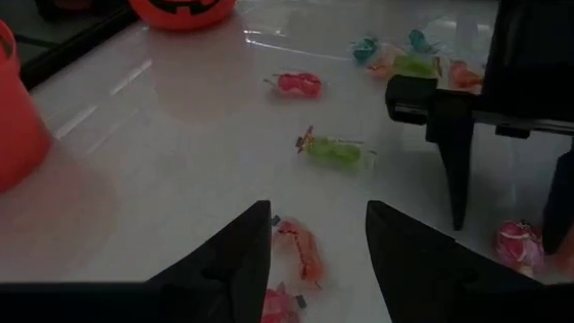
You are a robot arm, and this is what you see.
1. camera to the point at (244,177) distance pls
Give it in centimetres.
27.1
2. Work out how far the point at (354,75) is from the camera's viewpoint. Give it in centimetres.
36.5
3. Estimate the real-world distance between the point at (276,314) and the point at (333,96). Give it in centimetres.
22.0
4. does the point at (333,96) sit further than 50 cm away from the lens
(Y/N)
N.
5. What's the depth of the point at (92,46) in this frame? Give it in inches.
17.1
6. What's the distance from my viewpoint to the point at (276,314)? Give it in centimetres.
19.3
